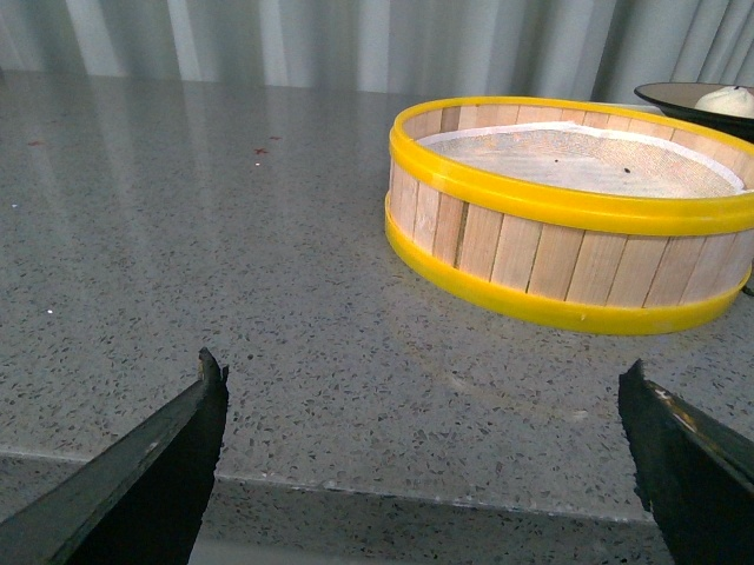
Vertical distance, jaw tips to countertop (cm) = 6
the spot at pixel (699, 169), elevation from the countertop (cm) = 4
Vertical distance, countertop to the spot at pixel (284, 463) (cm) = 0
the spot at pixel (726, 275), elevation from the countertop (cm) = 3
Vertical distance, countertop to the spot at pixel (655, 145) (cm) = 5
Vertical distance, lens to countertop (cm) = 14
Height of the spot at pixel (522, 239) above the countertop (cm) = 4
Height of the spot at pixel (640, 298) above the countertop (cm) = 2
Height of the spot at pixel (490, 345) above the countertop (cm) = 0
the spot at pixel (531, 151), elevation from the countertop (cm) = 3
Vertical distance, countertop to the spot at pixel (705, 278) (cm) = 3
